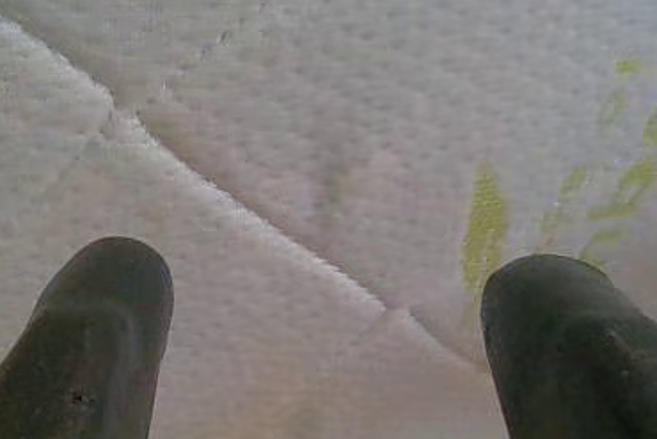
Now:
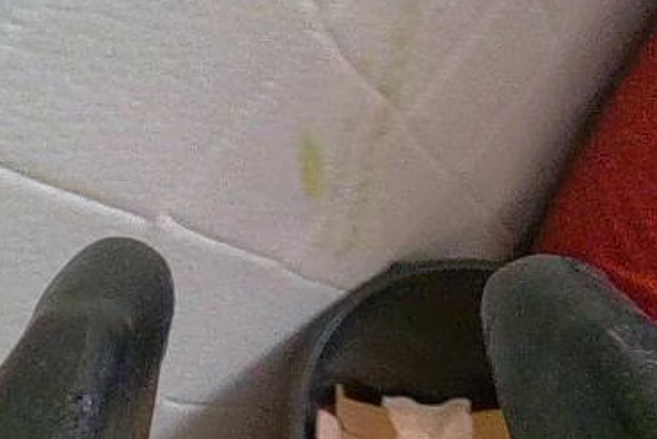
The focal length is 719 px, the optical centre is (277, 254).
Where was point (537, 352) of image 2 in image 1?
on the gripper
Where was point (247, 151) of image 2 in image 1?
out of view
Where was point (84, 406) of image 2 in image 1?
on the gripper
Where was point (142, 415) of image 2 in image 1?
on the gripper
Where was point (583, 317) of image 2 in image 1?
on the gripper
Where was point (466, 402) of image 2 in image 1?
out of view
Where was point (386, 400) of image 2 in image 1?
out of view
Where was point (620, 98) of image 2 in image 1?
out of view
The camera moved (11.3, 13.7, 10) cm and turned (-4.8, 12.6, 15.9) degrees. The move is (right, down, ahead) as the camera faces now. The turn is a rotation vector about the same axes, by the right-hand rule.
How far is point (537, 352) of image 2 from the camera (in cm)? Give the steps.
Same point in image 1: it moves with the camera, so can't triangulate
Depth by eye ~ 8.7 cm
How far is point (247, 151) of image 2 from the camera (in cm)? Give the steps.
Same point in image 1: out of view, so can't triangulate
Depth by eye ~ 33.3 cm
